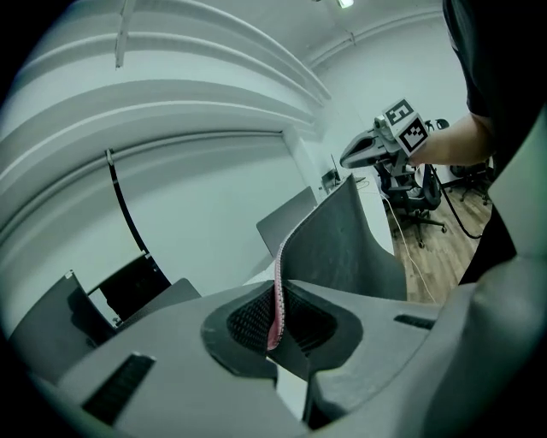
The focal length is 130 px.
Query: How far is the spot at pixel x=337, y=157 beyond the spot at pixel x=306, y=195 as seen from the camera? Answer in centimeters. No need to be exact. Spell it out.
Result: One hundred four centimetres.
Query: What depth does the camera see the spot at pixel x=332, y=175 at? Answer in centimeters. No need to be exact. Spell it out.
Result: One hundred ninety centimetres.
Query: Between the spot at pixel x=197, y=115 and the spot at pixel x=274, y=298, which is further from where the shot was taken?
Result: The spot at pixel x=197, y=115.
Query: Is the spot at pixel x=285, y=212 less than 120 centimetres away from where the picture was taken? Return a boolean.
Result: True
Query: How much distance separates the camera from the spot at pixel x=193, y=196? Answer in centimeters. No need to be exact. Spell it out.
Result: Seventy-four centimetres.
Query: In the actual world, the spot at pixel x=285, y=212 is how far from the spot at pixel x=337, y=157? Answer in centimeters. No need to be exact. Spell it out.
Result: Two hundred three centimetres.
